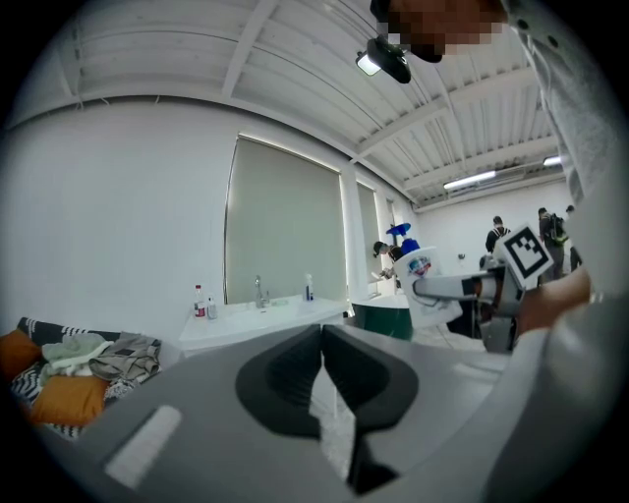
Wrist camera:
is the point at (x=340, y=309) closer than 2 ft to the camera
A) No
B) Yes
A

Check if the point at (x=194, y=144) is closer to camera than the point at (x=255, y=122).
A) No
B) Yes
B

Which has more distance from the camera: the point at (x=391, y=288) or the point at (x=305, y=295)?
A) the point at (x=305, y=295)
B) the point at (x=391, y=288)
B

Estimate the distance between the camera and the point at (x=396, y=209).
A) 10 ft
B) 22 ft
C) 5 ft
A

